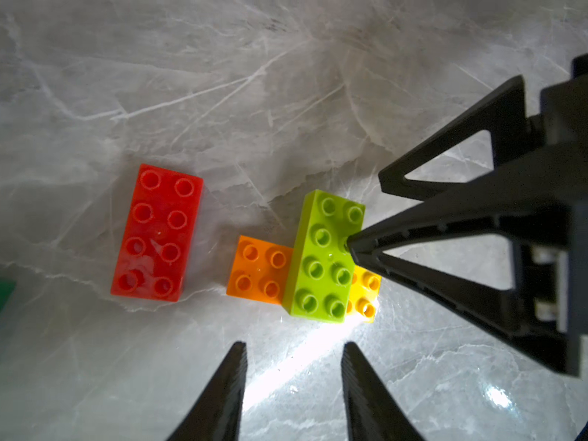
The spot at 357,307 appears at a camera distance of 15.9 centimetres.
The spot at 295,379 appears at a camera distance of 16.6 centimetres.
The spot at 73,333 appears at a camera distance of 13.2 centimetres.
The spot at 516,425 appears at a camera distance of 22.1 centimetres.
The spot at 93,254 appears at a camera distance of 13.6 centimetres.
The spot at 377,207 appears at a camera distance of 19.0 centimetres.
